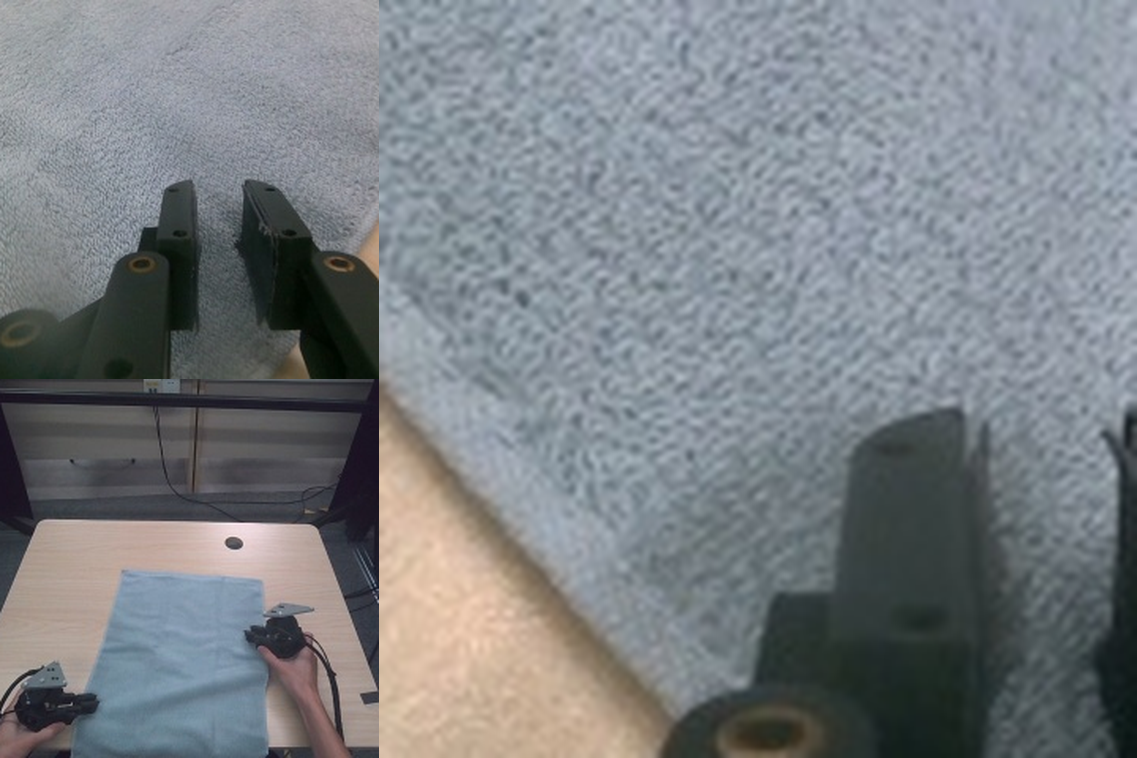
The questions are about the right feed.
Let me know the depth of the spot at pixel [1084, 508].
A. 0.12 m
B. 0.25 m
A

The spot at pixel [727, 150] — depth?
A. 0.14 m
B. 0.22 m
A

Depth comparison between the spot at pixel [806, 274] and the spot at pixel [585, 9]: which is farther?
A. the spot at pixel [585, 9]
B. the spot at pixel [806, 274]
A

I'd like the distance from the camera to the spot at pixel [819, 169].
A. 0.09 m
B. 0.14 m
B

